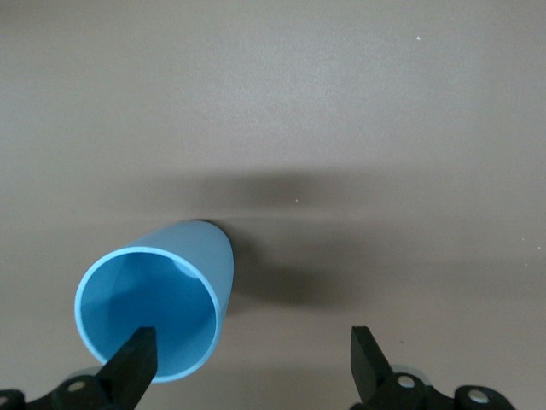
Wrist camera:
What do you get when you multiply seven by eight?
Fifty-six

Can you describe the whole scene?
A single blue cup is at the lower left on a smooth greyish surface, its open end facing the camera and a soft shadow falling to its right. Two black gripper fingers come in from the bottom, and the left one overlaps the cup's rim. The rest of the surface is bare apart from a few tiny bright specks.

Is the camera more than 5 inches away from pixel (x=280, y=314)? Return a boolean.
true

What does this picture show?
A blue cup sits on a plain grey surface, with the two black fingers of a gripper reaching in from the bottom edge.

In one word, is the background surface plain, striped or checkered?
Plain

